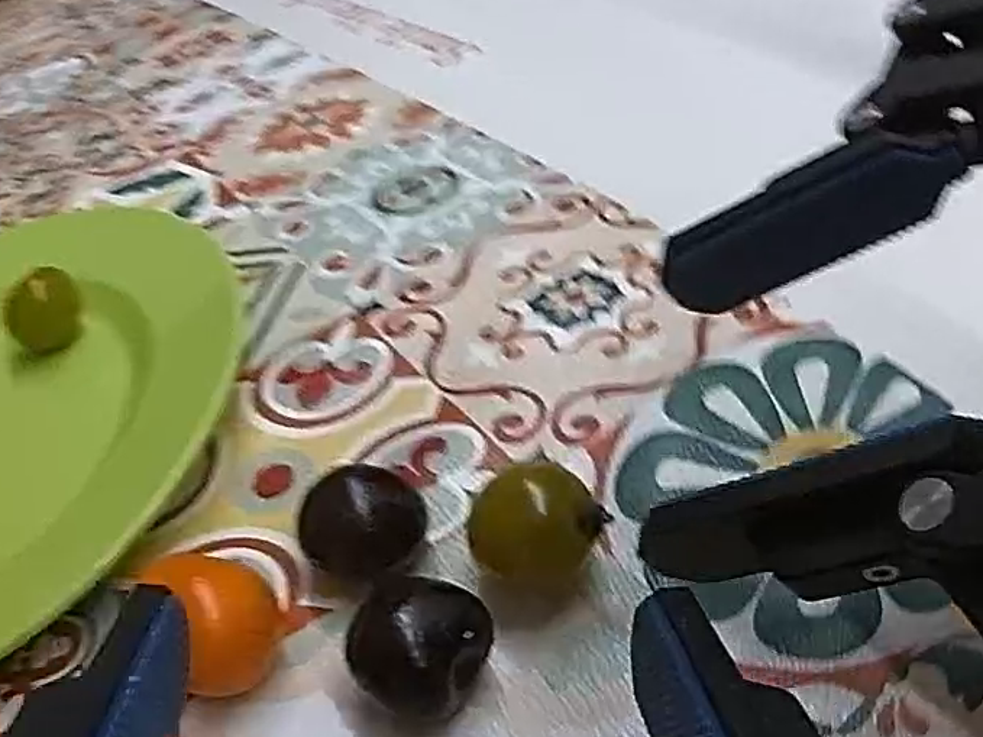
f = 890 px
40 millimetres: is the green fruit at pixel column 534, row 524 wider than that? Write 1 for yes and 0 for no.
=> 0
